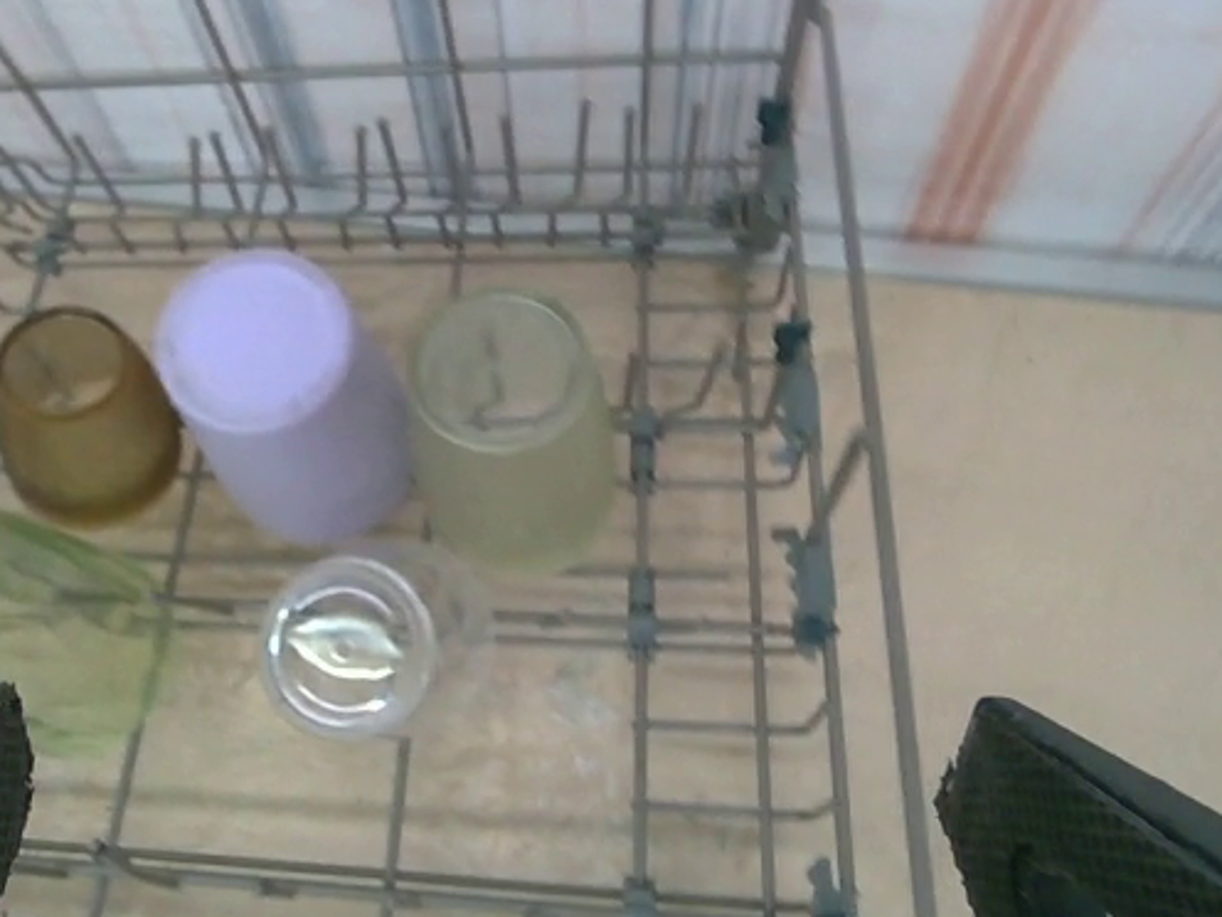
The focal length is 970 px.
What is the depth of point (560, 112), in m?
0.481
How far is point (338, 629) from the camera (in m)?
0.303
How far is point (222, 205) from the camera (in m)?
0.559
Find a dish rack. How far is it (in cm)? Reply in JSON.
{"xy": [624, 841], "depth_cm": 37.4}
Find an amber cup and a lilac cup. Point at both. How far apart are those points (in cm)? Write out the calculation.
Amber cup: pixel (82, 415), depth ≈ 34.8 cm
Lilac cup: pixel (284, 390), depth ≈ 29.0 cm
Difference in the image plane ≈ 8.5 cm
Depth difference = 34.8 − 29.0 = 5.8 cm
Straight-line distance = √(difference in the image plane² + depth difference²) = √(8.5² + 5.8²) = 10.3 cm
